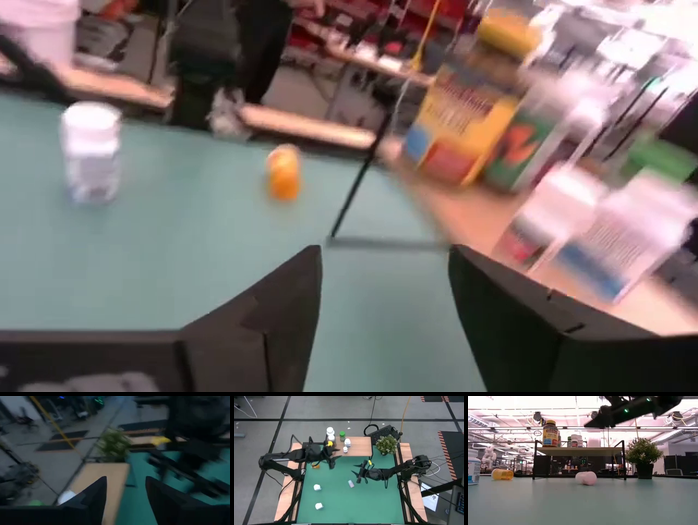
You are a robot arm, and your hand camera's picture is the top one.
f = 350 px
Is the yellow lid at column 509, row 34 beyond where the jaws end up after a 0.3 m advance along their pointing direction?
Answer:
no
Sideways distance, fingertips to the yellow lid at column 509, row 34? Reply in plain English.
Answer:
Compared with the fingertips, the yellow lid at column 509, row 34 sits off to the side by 101 mm to the right.
